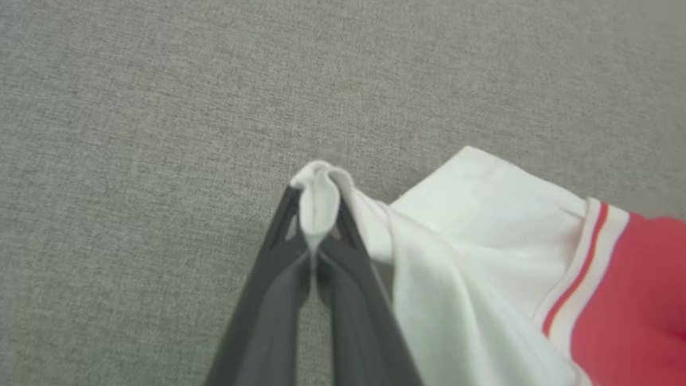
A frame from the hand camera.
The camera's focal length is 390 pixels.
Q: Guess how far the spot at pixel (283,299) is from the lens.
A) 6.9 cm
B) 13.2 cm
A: A) 6.9 cm
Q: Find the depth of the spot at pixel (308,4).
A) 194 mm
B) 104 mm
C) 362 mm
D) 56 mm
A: A) 194 mm
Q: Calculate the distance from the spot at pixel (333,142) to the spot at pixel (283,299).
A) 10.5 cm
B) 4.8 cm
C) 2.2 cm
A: A) 10.5 cm
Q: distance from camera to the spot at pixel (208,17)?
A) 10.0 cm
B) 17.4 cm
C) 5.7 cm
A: B) 17.4 cm
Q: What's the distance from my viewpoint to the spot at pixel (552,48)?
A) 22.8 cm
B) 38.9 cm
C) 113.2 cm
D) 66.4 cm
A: A) 22.8 cm
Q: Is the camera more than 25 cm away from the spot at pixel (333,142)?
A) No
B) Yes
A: A) No
